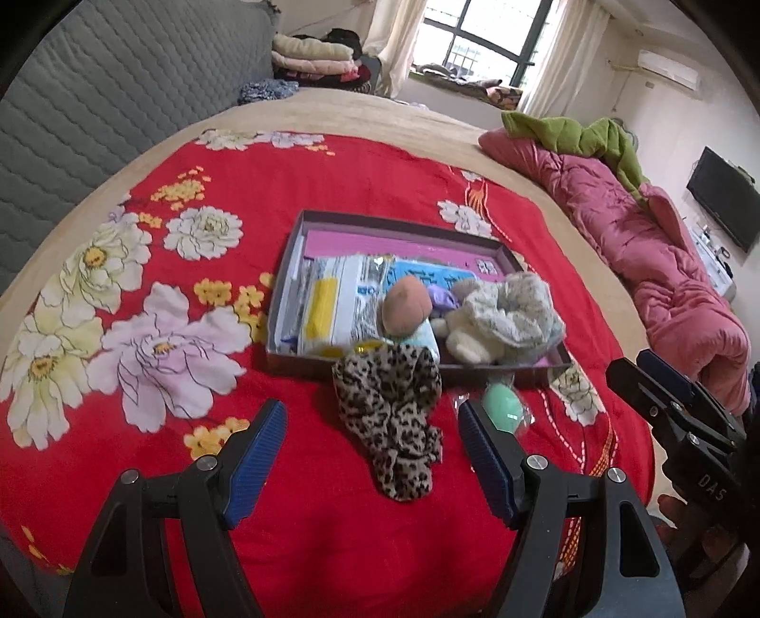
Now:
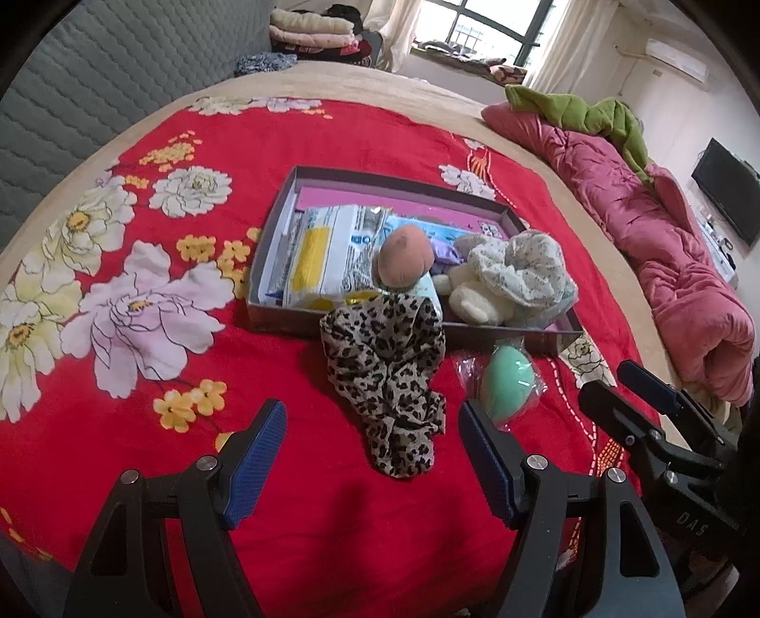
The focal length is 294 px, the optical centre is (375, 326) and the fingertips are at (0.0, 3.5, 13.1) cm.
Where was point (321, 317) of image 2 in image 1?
[333, 365]
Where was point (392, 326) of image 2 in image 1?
[394, 372]
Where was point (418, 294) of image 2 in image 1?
[417, 341]
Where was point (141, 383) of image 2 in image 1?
[170, 420]
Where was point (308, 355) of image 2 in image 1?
[321, 395]
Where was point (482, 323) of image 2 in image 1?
[475, 364]
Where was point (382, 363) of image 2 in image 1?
[386, 403]
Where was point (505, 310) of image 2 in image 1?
[497, 350]
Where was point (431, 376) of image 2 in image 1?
[429, 413]
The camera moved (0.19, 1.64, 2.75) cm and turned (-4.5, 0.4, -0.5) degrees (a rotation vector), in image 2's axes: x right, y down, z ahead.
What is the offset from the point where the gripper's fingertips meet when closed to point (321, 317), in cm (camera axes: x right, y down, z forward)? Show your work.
Match in image 1: (333, 365)
Lens distortion: small
Without the rotation = (333, 365) rotated by (4.5, -0.4, 0.5) degrees = (331, 341)
Parallax in y = 341 − 317 = 24 px
Pixels from centre = 341 − 326 = 15 px
Depth = (focal length × move down − pixels from centre × move ahead) / parallax = (294 × 1.64 − 15 × 2.75) / 24 = (482.16 − 41.25) / 24 = 440.91 / 24 = 18.4 cm
Right of the camera = (x − centre x) × depth / focal length = (321 − 375) × 18.4 / 294 = -3.4 cm
Down from the camera = (y − centre y) × depth / focal length = (317 − 326) × 18.4 / 294 = -0.6 cm
From the fingertips = (right, down, depth) − fingertips = (-3.4, -0.6, 18.4) − (0.0, 3.5, 13.1) = (-3.4, -4.1, 5.3) cm
Would closing now pinch that exact spot? no
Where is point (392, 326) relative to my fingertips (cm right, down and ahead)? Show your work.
Match in image 1: (394, 372)
Lens distortion: small
Without the rotation = (394, 372) rotated by (4.5, -0.4, 0.5) degrees = (391, 349)
Parallax in y = 349 − 326 = 23 px
Pixels from centre = 349 − 326 = 23 px
Depth = (focal length × move down − pixels from centre × move ahead) / parallax = (294 × 1.64 − 23 × 2.75) / 23 = (482.16 − 63.25) / 23 = 418.91 / 23 = 18.2 cm
Right of the camera = (x − centre x) × depth / focal length = (392 − 375) × 18.2 / 294 = 1.1 cm
Down from the camera = (y − centre y) × depth / focal length = (326 − 326) × 18.2 / 294 = 0.0 cm
From the fingertips = (right, down, depth) − fingertips = (1.1, 0.0, 18.2) − (0.0, 3.5, 13.1) = (1.1, -3.5, 5.1) cm
Would closing now pinch that exact spot? no
